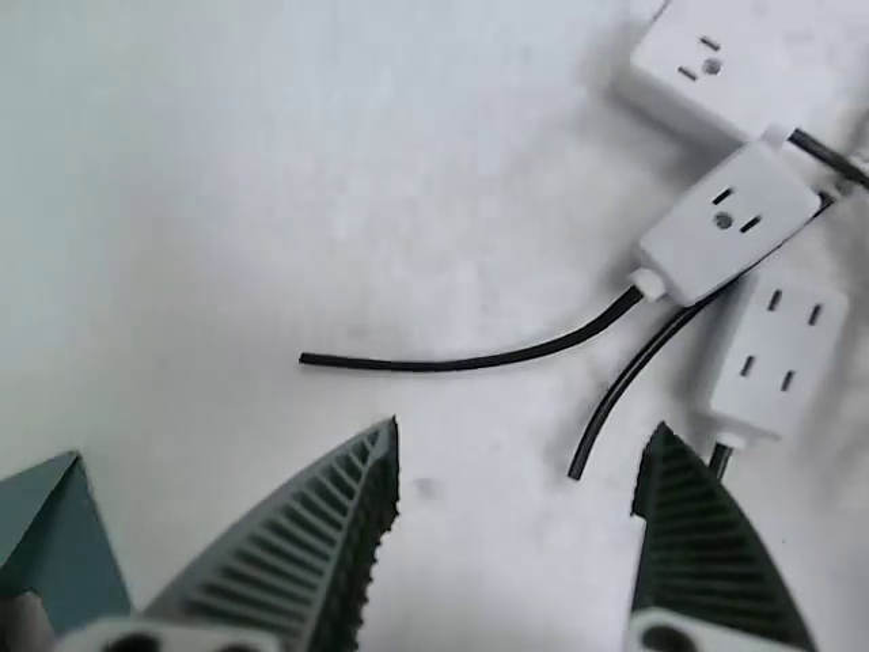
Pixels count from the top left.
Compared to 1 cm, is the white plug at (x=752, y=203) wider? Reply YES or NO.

YES

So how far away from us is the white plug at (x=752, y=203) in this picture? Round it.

The white plug at (x=752, y=203) is at a depth of 0.19 m.

